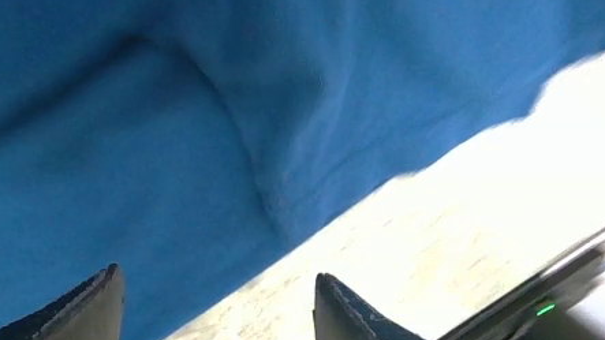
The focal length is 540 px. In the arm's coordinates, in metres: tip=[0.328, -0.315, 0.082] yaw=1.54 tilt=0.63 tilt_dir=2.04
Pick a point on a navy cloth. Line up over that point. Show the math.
Navy cloth: pixel (68, 82)
Spot straight below the gripper: (137, 193)
Offset right in the picture ≈ -0.018 m
Offset up in the picture ≈ 0.044 m
Picture right, in the arm's axes = (cos(yaw), sin(yaw)) = (cos(1.54), sin(1.54)) = (0.031, 1.000)
Picture up, in the arm's axes = (-sin(yaw), cos(yaw)) = (-1.000, 0.031)
Move = offset right × picture right + offset up × picture up = -0.018 × (0.031, 1.000) + 0.044 × (-1.000, 0.031) = (-0.045, -0.017) m
New position = tip + move = (0.328, -0.315) + (-0.045, -0.017) = (0.283, -0.332) m
Length of the move = √((-0.045)² + (-0.017)²) = 0.048 m
Lined up before moving (within 0.02 m)? 0.048 ≥ 0.02, so no
